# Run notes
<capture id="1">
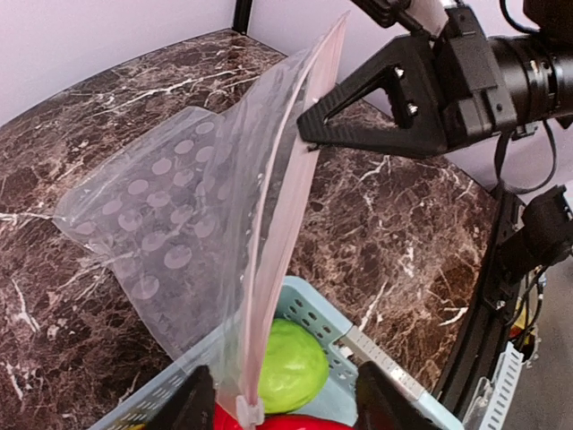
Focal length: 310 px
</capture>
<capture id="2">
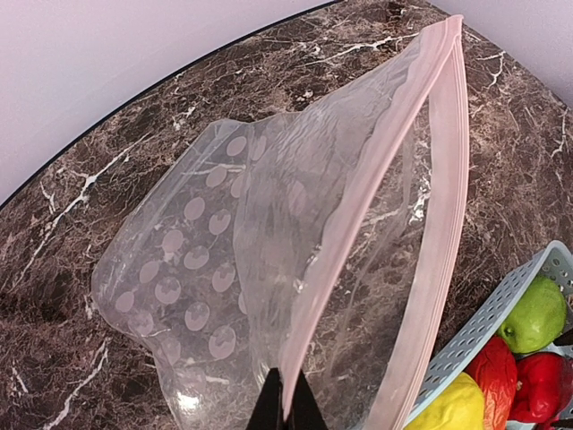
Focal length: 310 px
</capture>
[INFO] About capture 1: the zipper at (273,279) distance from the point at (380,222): 10.5 inches
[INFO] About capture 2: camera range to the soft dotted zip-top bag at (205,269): 11.1 inches
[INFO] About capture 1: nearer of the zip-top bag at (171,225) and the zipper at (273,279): The zipper
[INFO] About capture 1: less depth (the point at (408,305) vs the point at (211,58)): The point at (408,305)
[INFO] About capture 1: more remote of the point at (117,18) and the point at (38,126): The point at (117,18)
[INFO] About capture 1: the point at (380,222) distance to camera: 15.1 inches
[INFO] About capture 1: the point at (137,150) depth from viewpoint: 14.7 inches
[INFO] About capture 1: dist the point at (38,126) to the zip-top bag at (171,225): 11.9 inches
